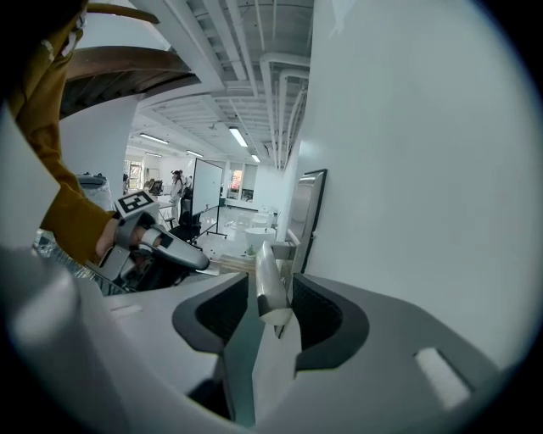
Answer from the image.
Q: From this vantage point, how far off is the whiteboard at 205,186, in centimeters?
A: approx. 202.5 cm
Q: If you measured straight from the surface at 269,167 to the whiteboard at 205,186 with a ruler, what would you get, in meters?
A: approx. 2.694 m
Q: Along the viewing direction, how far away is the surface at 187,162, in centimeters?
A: approx. 405.0 cm
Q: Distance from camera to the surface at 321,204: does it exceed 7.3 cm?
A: yes
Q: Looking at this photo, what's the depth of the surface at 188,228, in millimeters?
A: approx. 2135 mm
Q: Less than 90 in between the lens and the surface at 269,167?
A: no
